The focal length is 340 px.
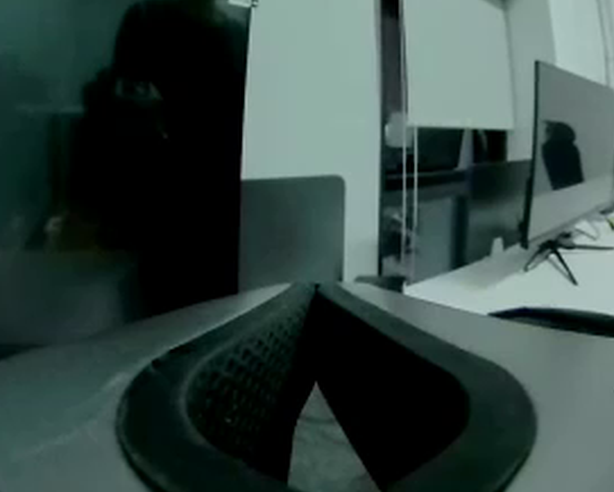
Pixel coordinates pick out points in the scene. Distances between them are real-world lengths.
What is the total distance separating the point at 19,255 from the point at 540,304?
0.766 m

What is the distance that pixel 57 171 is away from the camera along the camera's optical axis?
246 millimetres

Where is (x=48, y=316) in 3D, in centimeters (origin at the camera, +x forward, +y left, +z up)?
(28.8, 23.3, -8.0)

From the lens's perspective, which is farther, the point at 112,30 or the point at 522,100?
the point at 522,100

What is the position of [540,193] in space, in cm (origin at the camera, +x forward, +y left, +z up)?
(59.6, -45.0, 7.2)

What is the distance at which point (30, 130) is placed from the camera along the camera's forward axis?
0.731 feet

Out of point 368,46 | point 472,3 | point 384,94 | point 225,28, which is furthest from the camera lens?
point 472,3

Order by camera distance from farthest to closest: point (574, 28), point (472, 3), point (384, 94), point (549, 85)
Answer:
point (574, 28), point (472, 3), point (384, 94), point (549, 85)

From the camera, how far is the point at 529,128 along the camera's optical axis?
1216 millimetres

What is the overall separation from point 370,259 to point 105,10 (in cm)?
80.9

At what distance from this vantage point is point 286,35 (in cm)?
62.7

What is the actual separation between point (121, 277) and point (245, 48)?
24.7 centimetres

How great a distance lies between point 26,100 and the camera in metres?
0.212

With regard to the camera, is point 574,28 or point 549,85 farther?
point 574,28

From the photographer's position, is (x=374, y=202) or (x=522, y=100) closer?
(x=374, y=202)

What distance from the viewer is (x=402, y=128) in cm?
93.3

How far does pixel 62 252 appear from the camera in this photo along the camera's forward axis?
273mm

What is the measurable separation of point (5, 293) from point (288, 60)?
0.634m

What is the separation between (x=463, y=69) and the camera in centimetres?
102.0

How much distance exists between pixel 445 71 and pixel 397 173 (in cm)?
39.6

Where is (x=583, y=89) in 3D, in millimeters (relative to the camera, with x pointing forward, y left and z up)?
(621, -660, 311)

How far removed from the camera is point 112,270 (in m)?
0.301

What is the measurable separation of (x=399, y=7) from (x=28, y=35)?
96.9 cm
